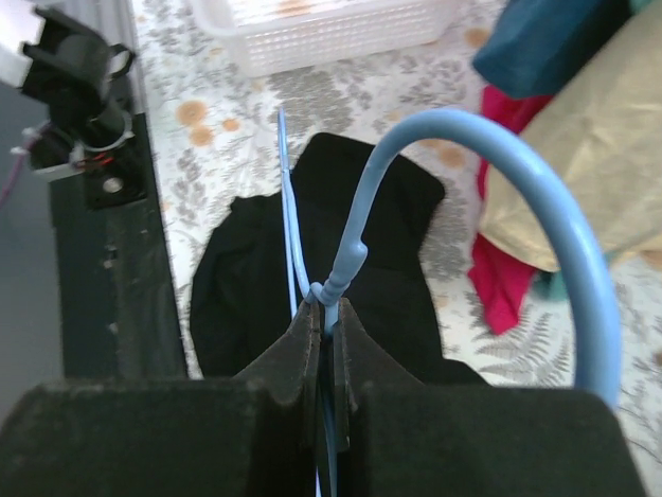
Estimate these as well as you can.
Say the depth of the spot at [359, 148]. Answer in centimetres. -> 49.7 cm
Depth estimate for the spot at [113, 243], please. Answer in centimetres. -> 47.0 cm
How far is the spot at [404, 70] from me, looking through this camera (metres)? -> 0.559 m
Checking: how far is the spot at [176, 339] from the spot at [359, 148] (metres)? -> 0.296 m
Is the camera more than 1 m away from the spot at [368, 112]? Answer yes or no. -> no
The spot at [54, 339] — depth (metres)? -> 0.430 m
